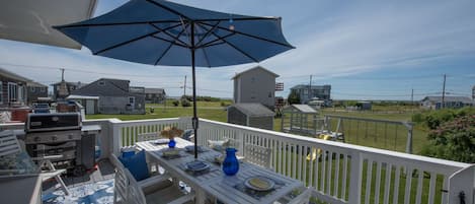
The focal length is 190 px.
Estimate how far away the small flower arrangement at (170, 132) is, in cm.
291.7
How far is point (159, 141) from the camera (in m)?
3.316
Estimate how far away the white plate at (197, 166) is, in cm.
211.9
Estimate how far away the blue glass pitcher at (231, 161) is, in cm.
193.6
